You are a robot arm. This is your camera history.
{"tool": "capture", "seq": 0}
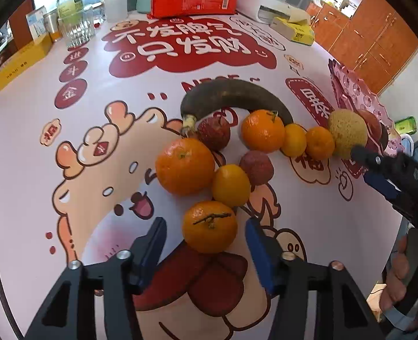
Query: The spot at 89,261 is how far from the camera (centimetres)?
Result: 10.7 cm
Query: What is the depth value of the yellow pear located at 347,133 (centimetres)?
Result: 15.8 cm
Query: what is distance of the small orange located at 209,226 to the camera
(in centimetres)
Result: 10.9 cm
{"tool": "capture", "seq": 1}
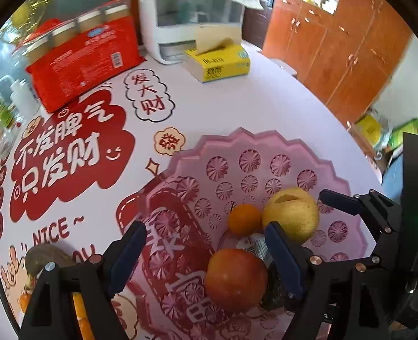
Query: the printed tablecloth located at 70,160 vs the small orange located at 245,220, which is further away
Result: the printed tablecloth
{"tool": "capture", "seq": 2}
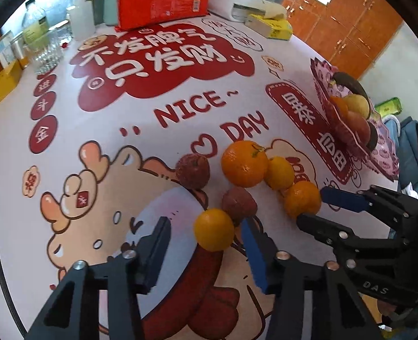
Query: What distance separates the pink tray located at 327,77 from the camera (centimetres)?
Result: 27.7 cm
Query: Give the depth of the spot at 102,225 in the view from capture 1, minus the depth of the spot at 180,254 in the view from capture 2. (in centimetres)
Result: 5.9 cm
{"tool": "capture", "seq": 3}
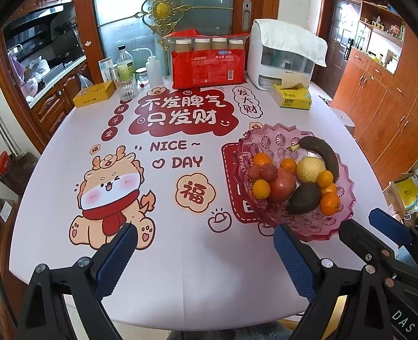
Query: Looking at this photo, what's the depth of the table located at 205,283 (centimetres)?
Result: 24.7 cm
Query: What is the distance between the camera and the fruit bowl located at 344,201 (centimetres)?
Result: 28.1 cm
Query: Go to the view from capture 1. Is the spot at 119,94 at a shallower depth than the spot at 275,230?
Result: no
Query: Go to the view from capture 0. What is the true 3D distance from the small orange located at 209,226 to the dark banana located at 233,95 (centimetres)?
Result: 13.9 cm
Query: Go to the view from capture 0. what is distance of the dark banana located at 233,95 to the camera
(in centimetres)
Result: 17.8 cm
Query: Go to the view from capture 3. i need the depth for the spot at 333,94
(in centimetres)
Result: 220.7 cm
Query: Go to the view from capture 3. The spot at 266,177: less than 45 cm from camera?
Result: yes
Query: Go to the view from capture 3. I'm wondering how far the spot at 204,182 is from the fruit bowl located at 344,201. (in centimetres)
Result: 30.7 cm
